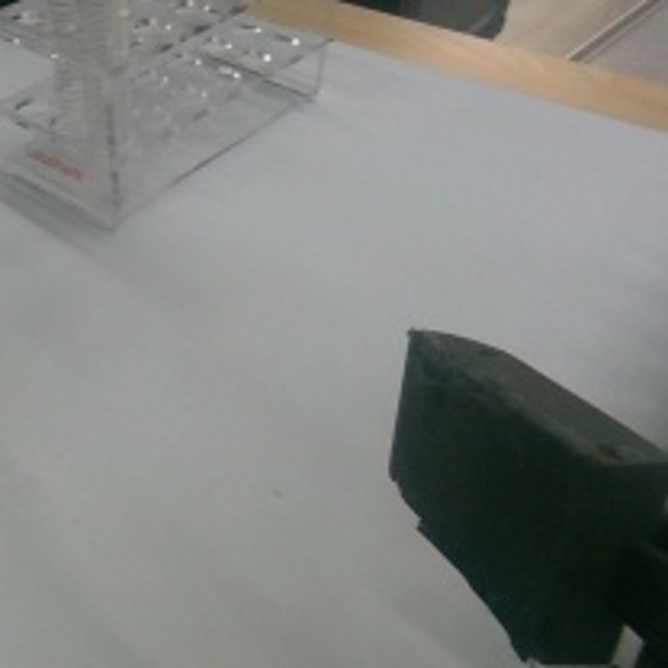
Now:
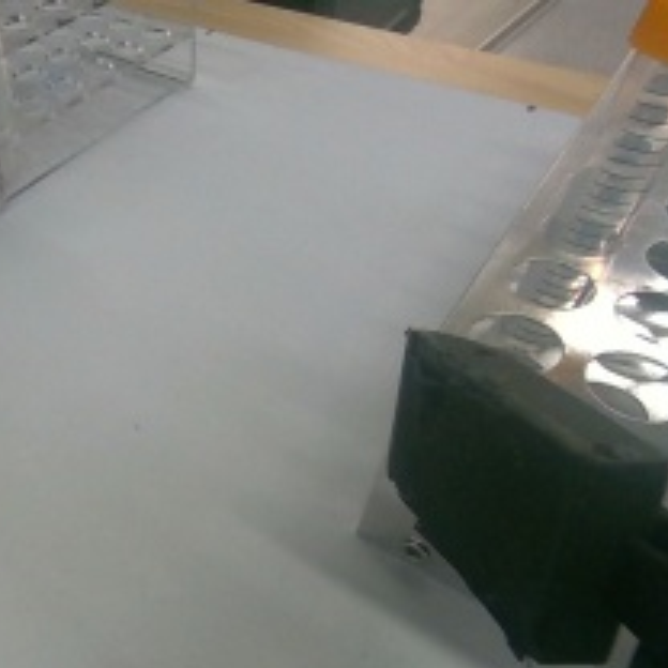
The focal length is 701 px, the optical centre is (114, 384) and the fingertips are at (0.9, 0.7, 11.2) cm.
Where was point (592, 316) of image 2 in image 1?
out of view
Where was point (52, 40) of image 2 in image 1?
[184, 46]
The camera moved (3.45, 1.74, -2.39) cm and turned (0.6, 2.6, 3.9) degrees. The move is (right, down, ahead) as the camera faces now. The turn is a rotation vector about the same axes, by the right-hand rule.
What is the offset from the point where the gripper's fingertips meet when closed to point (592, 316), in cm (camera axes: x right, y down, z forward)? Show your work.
Match in image 1: out of view, so can't triangulate
Depth ≈ 15.4 cm
Right of the camera = (x − centre x) × depth ÷ focal length = (592 − 114) × 15.4 ÷ 701 = 10.5 cm
Down from the camera = (y − centre y) × depth ÷ focal length = (316 − 384) × 15.4 ÷ 701 = -1.5 cm
Offset = (right, down, depth) − fingertips = (10.5, -1.5, 15.4) − (0.9, 0.7, 11.2) = (9.6, -2.2, 4.2) cm
Would the fingertips close on that exact spot? no
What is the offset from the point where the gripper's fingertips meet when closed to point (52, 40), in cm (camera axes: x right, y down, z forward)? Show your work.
Match in image 1: (184, 46)
Lens distortion: small
Without the rotation = (184, 46) rotated by (-0.6, -2.6, -3.9) degrees = (129, 53)
Disparity in x = 129 − 52 = 77 px
Pixels from centre = 129 − 114 = 15 px
Depth = (focal length × move right − pixels from centre × move ahead) ÷ disparity = (701 × 3.45 − 15 × (-2.39)) ÷ 77 = (2418.45 − (-35.85)) ÷ 77 = 2454.3 ÷ 77 = 31.9 cm
Right of the camera = (x − centre x) × depth ÷ focal length = (52 − 114) × 31.9 ÷ 701 = -2.8 cm
Down from the camera = (y − centre y) × depth ÷ focal length = (40 − 384) × 31.9 ÷ 701 = -15.7 cm
Offset = (right, down, depth) − fingertips = (-2.8, -15.7, 31.9) − (0.9, 0.7, 11.2) = (-3.7, -16.4, 20.7) cm
Would the fingertips close on that exact spot? no
